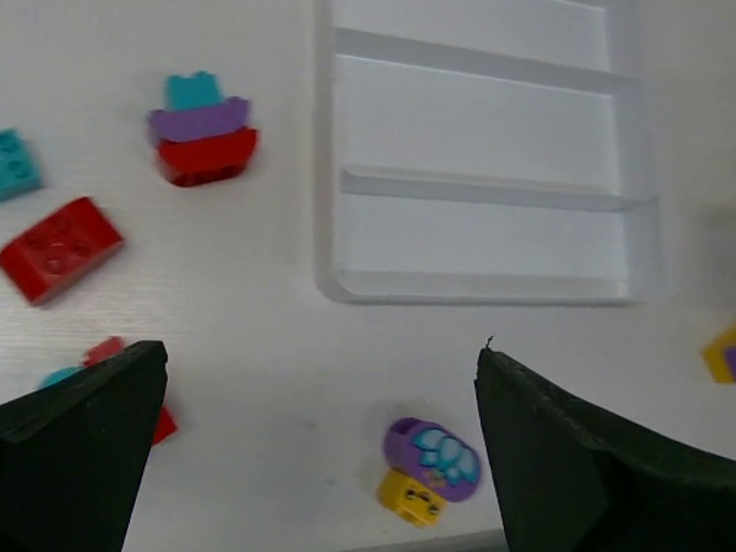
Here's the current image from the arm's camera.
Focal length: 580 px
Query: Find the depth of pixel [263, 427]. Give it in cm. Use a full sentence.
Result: Pixel [263, 427] has a depth from the camera of 36.0 cm.
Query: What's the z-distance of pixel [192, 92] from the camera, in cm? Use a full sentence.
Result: Relative to the camera, pixel [192, 92] sits at a depth of 34.1 cm.
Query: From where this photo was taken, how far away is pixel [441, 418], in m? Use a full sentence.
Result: The range from the camera to pixel [441, 418] is 0.405 m.
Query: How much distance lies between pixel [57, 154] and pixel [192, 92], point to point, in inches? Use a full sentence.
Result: In the real scene, pixel [57, 154] and pixel [192, 92] are separated by 3.5 in, point to point.
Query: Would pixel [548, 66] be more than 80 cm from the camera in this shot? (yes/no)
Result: no
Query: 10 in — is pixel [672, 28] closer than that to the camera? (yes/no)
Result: no
